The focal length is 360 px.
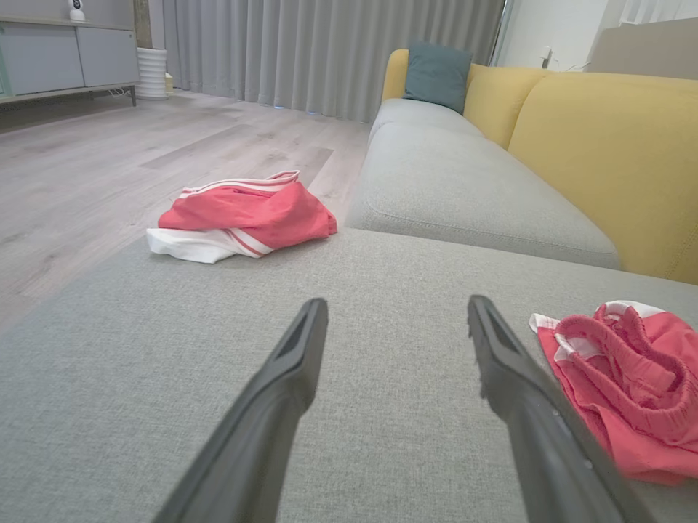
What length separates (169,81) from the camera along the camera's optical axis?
3.276 m

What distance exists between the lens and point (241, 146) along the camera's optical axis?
2.203 m

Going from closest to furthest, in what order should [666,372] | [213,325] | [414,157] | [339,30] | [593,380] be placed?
[666,372] → [593,380] → [213,325] → [414,157] → [339,30]

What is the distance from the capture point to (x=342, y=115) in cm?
363.7

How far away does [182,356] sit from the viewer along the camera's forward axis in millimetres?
263

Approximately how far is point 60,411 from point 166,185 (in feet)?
4.810

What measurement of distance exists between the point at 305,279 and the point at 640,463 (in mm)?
295

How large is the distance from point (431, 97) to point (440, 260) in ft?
8.071

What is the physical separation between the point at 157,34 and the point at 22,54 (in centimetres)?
168.5

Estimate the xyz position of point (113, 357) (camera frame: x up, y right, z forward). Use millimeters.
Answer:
(-67, -163, 262)

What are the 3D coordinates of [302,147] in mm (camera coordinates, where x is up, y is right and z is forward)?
(740, -295, 2384)

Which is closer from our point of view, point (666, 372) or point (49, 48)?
point (666, 372)

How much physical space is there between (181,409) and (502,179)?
83.7 cm

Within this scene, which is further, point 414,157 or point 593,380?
point 414,157

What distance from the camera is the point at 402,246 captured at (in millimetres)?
457

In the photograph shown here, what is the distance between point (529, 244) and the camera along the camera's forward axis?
0.639 metres

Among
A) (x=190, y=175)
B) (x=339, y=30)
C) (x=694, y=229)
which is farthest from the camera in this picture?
(x=339, y=30)

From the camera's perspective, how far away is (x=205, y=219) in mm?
372

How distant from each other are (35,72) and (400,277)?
8.078 feet

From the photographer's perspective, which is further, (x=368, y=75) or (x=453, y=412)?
(x=368, y=75)

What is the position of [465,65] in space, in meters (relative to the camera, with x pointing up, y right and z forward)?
(1.425, 0.841, 2.514)

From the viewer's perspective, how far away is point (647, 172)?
66.9 centimetres

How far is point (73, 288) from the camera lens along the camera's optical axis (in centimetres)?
34.4
